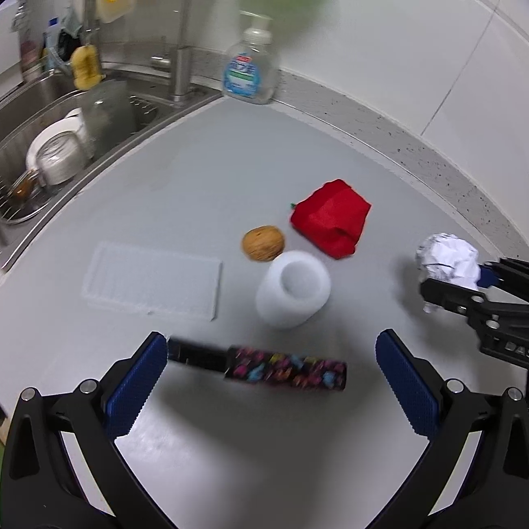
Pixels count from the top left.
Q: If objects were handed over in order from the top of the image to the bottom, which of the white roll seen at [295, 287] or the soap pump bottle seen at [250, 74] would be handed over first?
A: The soap pump bottle
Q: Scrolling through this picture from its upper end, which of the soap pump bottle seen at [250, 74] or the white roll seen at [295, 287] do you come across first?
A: The soap pump bottle
